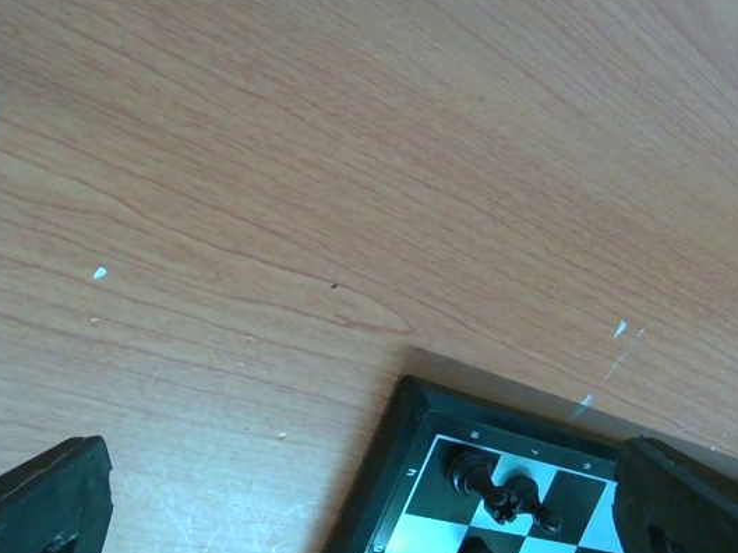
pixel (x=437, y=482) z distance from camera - 20.5 cm
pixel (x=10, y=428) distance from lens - 16.1 cm
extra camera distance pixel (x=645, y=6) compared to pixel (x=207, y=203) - 4.4 cm
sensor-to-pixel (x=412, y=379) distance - 20.5 cm
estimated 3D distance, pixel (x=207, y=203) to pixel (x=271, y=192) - 2.1 cm
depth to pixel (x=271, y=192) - 17.6 cm
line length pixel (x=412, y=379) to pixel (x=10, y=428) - 13.2 cm
